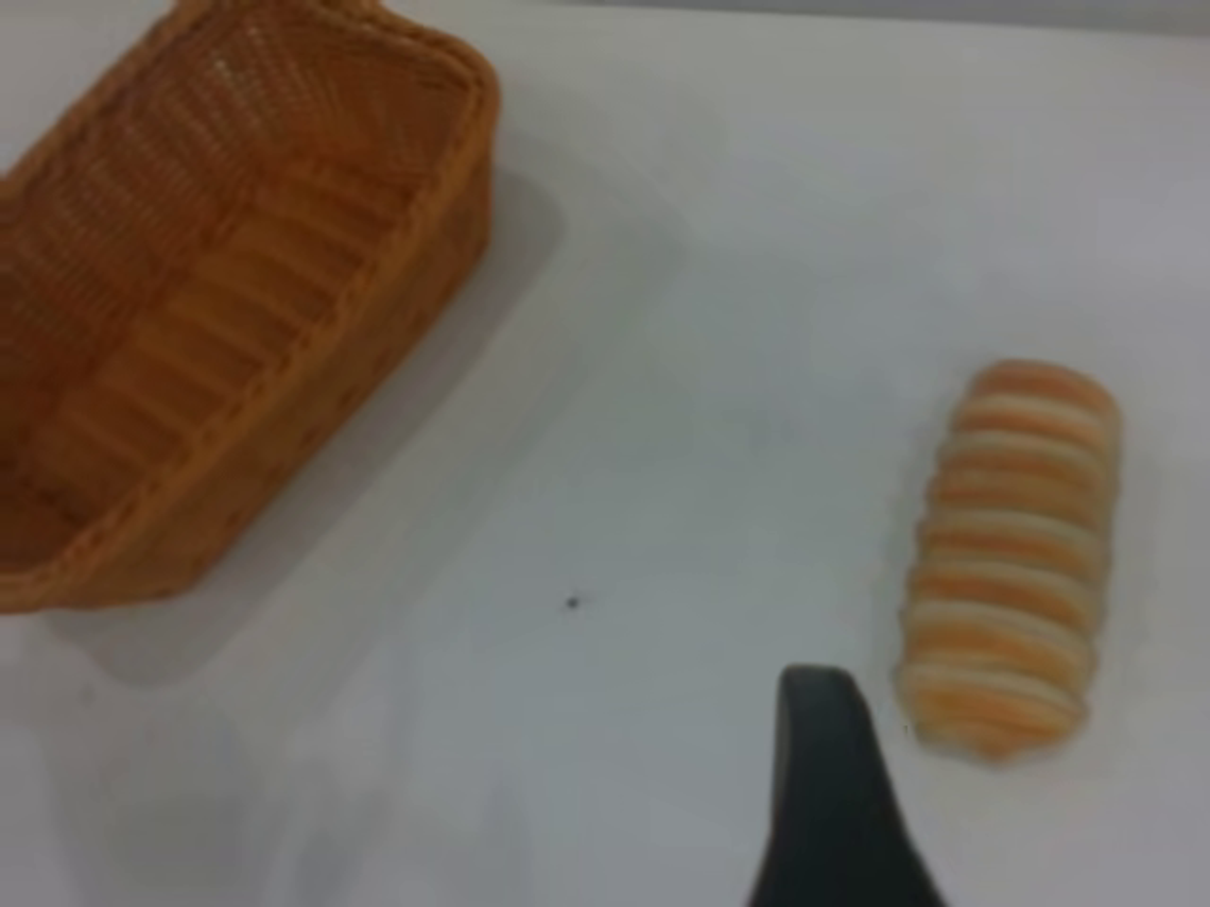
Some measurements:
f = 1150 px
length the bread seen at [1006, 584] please 14.0 cm
